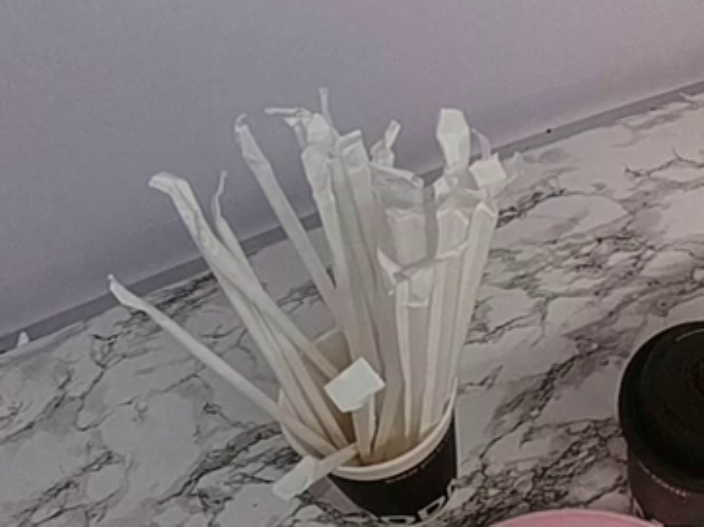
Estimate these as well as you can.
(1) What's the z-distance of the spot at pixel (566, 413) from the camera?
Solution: 39.2 cm
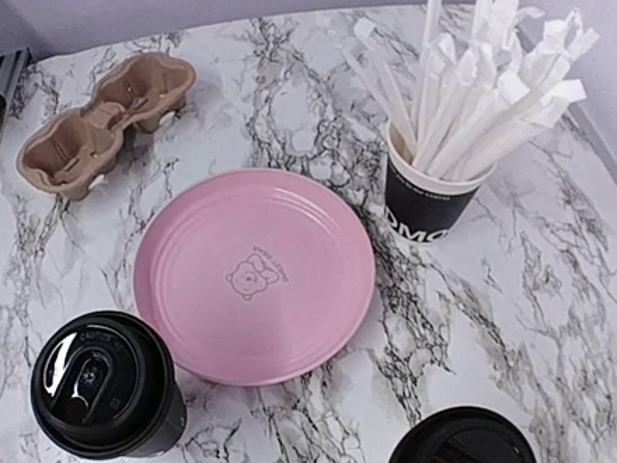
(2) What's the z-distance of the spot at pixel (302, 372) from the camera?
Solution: 33.6 cm
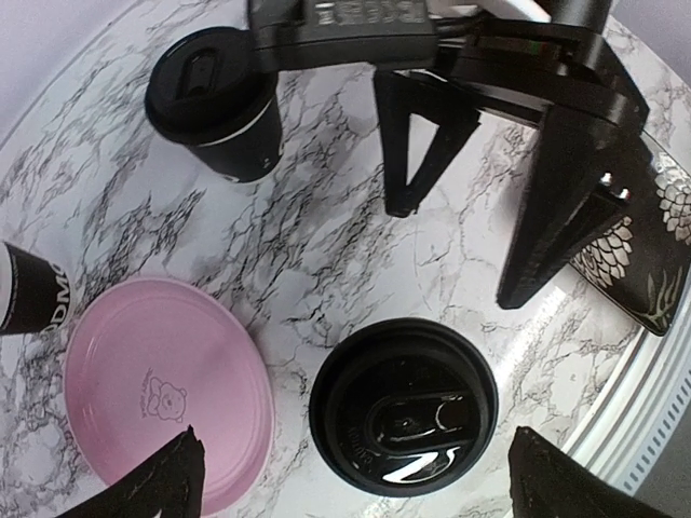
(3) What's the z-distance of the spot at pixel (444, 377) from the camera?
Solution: 14.3 cm
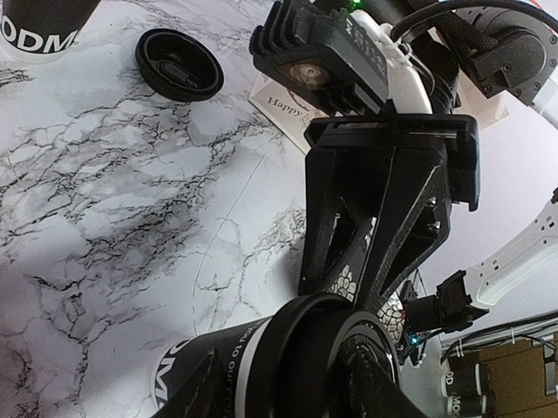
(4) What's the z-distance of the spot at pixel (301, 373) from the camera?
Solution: 7.9 cm
